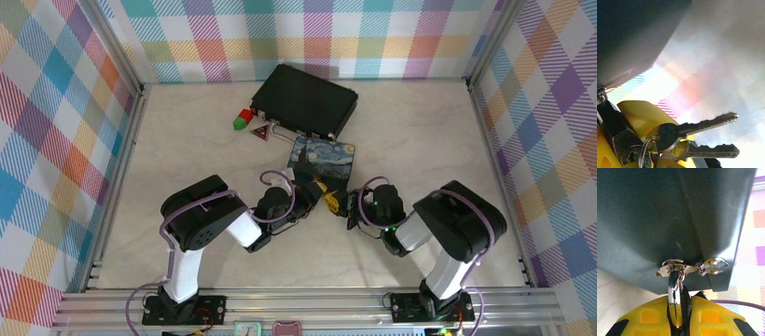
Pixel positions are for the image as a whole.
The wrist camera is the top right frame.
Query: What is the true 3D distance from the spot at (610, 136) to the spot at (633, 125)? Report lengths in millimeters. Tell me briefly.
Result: I get 11 millimeters.
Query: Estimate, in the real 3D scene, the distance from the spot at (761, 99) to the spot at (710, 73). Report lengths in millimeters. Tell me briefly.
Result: Approximately 41 millimeters.
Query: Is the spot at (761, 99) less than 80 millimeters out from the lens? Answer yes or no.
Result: No
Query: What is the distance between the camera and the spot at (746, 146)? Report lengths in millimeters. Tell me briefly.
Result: Around 191 millimeters.
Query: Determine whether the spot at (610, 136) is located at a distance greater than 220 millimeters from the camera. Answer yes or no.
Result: No
